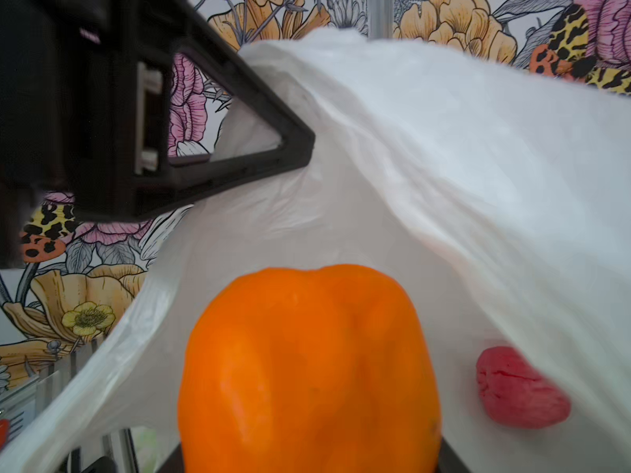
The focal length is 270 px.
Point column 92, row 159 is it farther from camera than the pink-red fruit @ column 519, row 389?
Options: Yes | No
No
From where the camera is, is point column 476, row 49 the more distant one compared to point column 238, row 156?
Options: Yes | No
Yes
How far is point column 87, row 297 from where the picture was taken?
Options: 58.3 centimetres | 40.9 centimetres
40.9 centimetres
